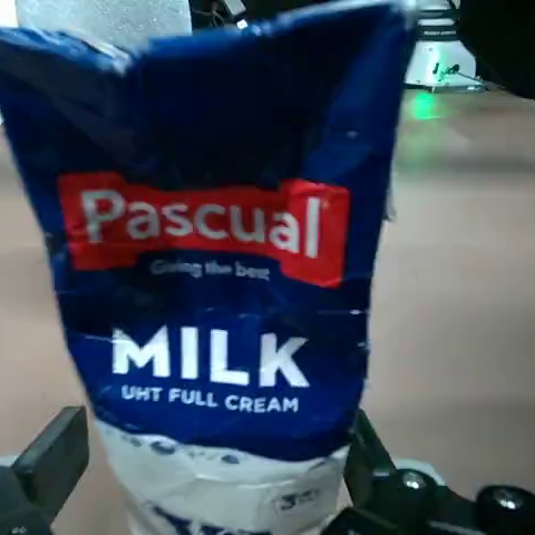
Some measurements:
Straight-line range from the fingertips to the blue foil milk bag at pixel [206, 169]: 10.5 centimetres.
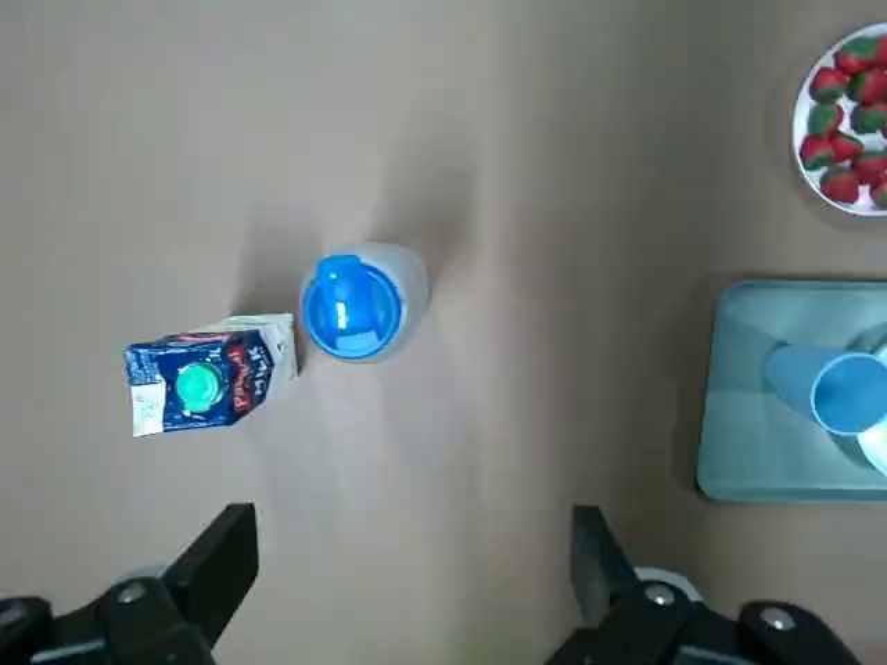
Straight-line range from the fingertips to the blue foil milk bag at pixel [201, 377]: 30.4 centimetres.
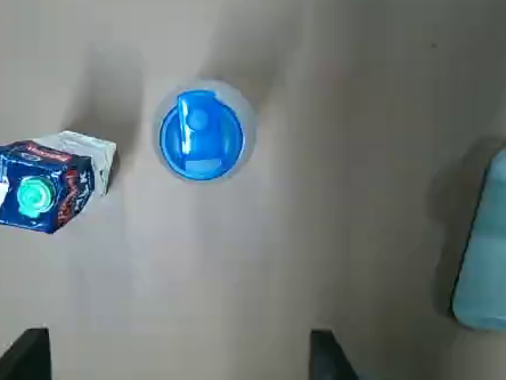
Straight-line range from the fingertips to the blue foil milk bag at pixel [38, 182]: 28.3 centimetres.
